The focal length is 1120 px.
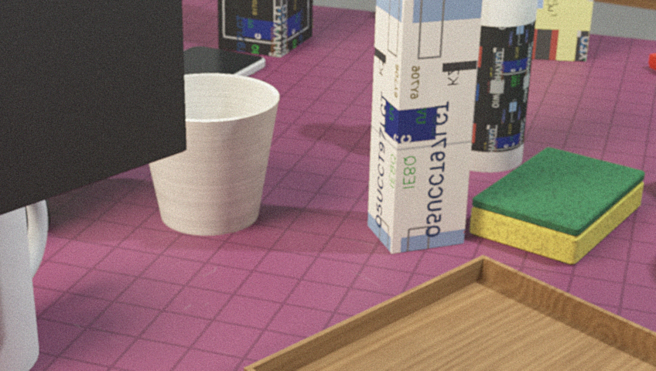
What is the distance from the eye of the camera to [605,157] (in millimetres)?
818

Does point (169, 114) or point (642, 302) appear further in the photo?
point (642, 302)

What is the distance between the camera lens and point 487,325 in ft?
1.936

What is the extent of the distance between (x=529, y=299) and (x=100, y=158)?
0.265 m

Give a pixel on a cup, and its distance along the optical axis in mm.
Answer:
(218, 156), 657 mm

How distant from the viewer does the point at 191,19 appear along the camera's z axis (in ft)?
3.720

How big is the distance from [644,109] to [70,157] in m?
0.591

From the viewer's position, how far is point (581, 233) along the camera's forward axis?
2.159 ft

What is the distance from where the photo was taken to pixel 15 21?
0.415m

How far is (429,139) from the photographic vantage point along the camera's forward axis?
0.646 m

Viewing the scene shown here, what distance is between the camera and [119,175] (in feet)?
2.521

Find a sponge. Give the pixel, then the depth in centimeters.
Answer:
(557,204), 67.9 centimeters

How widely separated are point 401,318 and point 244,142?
0.479 feet

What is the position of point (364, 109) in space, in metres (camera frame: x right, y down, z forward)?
(0.030, -0.061, 0.901)

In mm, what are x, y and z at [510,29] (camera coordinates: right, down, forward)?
(122, -104, 747)

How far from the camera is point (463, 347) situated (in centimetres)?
57.0

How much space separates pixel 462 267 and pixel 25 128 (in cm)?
27.7

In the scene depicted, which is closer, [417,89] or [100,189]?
[417,89]

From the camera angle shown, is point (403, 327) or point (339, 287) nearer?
point (403, 327)

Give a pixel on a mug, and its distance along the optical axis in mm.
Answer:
(19, 284), 529 mm
